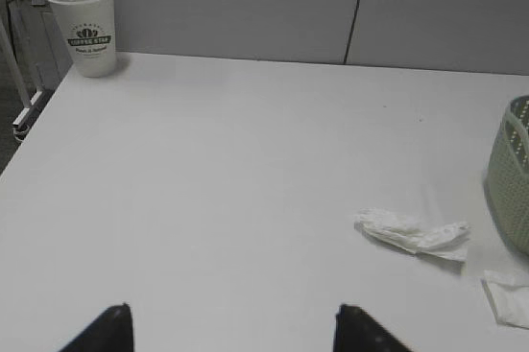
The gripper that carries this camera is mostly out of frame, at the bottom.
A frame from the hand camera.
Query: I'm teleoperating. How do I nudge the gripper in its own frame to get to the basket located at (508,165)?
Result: You'd move 25.9 centimetres to the right, 3.7 centimetres down and 33.0 centimetres forward.
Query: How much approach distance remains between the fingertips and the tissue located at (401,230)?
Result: Around 31.9 centimetres to go.
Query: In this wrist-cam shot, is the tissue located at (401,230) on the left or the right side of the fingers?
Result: It's right for the tissue located at (401,230).
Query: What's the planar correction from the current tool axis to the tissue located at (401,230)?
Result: The in-plane displacement from the gripper axis to the tissue located at (401,230) amounts to 16.5 centimetres to the right and 9.8 centimetres down.
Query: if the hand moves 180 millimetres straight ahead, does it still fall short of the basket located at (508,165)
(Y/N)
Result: Y.
